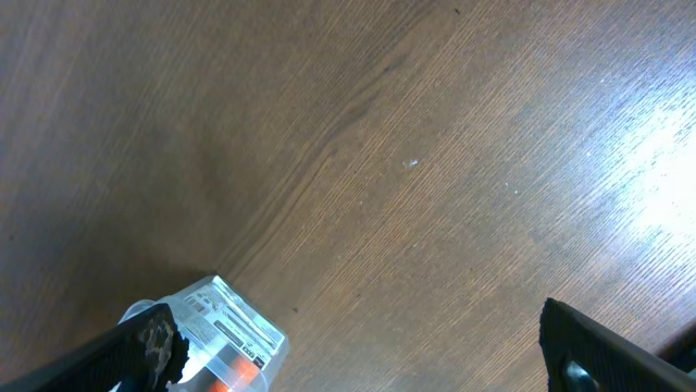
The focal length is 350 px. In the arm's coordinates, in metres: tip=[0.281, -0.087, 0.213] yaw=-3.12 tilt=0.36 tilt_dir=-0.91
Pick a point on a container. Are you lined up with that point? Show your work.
Container: at (237, 342)
Going straight down, the gripper lands at: (401, 199)
Offset right in the picture ≈ -0.129 m
Offset up in the picture ≈ -0.117 m
Picture right, in the arm's axes = (cos(yaw), sin(yaw)) = (cos(-3.12), sin(-3.12)) = (-1.000, -0.022)
Picture up, in the arm's axes = (-sin(yaw), cos(yaw)) = (0.022, -1.000)
Move = offset right × picture right + offset up × picture up = -0.129 × (-1.000, -0.022) + (-0.117) × (0.022, -1.000) = (0.126, 0.120) m
Target = tip + move = (0.281, -0.087) + (0.126, 0.120) = (0.407, 0.033) m
Length of the move = √(0.126² + 0.120²) = 0.174 m
Lined up (within 0.02 m)? 0.174 ≥ 0.02, so no
